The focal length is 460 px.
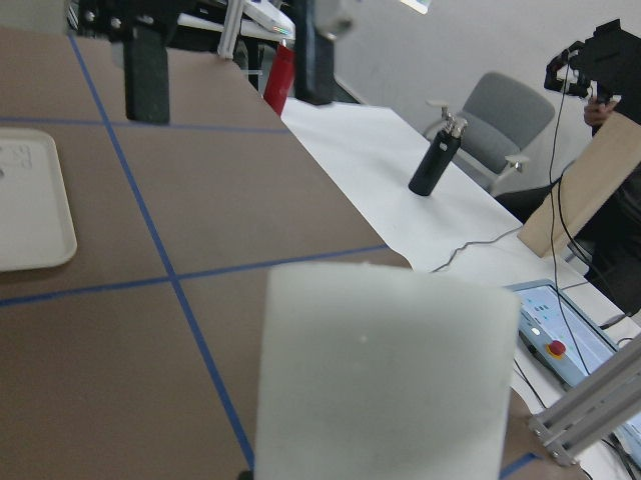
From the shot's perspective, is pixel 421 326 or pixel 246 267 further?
pixel 246 267

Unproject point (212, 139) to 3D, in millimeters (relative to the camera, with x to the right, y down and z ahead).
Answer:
(-220, -201, 938)

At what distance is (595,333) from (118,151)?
1036 millimetres

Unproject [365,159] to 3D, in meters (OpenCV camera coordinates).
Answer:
(0.126, -0.230, 1.348)

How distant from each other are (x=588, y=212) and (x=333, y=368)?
4.168ft

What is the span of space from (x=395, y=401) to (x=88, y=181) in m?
0.72

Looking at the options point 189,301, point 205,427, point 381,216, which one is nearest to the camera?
point 205,427

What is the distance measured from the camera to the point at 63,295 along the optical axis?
546mm

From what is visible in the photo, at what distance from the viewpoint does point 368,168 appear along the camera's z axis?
4.299 ft

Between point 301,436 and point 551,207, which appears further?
point 551,207

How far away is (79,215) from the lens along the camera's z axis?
653mm

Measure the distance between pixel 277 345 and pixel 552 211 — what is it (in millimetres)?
1265

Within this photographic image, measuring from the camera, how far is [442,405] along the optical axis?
0.11 meters

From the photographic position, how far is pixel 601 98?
112.1 cm

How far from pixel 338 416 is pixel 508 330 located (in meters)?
0.05

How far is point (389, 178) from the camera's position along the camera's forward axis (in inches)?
51.62

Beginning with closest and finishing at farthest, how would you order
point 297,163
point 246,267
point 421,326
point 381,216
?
point 421,326 < point 246,267 < point 297,163 < point 381,216

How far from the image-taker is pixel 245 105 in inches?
43.64

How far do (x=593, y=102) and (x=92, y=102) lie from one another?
1.15 m

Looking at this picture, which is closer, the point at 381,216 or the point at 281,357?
the point at 281,357

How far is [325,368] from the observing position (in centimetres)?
11.2

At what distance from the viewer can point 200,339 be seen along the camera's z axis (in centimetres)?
56.5

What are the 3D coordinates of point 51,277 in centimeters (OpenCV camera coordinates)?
(-32.7, 4.7, 56.0)
